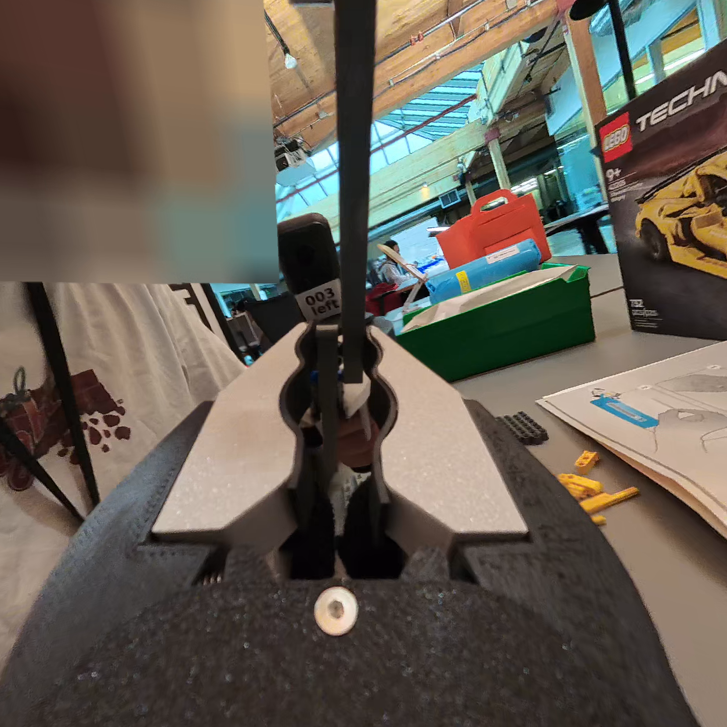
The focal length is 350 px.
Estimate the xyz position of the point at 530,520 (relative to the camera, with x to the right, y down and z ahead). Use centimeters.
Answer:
(3.1, 2.9, 6.7)

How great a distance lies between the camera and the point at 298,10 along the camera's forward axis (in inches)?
130.95

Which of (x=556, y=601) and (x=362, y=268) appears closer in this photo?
(x=556, y=601)

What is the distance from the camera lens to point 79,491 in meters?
0.285

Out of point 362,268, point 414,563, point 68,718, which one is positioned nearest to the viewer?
point 68,718

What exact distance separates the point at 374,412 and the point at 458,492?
0.044m

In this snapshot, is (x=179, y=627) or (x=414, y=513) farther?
(x=414, y=513)

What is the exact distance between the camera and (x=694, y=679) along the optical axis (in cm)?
14.8

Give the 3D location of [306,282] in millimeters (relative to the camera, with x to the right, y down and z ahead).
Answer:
(-46, -64, 279)

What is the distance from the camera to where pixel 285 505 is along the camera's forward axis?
6.9 centimetres

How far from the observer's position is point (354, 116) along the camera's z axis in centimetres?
8.4

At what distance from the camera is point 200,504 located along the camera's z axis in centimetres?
6.6

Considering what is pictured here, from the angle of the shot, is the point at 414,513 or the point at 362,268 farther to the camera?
the point at 362,268

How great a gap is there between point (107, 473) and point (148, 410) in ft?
0.254

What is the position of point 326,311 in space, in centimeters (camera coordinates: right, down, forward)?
(-3.2, -4.4, 29.7)

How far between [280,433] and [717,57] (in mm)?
467

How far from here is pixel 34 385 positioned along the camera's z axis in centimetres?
27.9

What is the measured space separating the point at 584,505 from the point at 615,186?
394 mm

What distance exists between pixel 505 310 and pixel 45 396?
53.1cm

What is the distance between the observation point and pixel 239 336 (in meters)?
3.222

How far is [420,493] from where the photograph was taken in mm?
71

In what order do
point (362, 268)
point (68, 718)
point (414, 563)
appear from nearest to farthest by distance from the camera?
point (68, 718)
point (414, 563)
point (362, 268)

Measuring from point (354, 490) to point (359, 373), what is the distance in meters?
0.137
